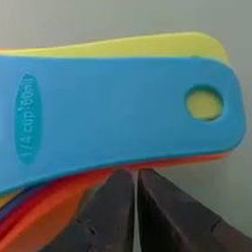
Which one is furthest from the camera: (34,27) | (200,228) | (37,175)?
(34,27)

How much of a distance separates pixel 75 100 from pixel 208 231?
0.217 feet

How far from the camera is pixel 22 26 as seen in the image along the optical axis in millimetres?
214

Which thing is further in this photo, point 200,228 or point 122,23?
point 122,23

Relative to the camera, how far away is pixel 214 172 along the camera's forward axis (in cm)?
16.9

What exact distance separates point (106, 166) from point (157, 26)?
95 millimetres

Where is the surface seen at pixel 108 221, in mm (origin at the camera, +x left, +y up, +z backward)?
(3, -17, -73)

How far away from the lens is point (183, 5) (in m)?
0.190

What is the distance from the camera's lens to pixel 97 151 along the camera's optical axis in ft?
0.391

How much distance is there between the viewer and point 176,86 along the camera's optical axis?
122mm

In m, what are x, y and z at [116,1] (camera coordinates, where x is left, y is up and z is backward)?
(0.005, 0.063, -0.201)

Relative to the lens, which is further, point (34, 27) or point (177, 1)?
point (34, 27)

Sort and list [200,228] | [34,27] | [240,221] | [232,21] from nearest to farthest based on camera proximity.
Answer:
[200,228] → [240,221] → [232,21] → [34,27]

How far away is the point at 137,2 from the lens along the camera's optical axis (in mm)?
197

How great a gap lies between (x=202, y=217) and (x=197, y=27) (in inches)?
4.99

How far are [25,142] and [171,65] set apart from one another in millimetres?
51

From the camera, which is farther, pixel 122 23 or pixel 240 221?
pixel 122 23

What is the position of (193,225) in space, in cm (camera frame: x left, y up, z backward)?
(-1.2, -1.8, -7.3)

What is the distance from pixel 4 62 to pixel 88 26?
0.082 metres

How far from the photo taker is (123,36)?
195 mm

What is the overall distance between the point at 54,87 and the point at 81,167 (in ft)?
0.088

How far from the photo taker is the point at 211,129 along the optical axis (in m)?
0.120

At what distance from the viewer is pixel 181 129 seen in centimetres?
12.0
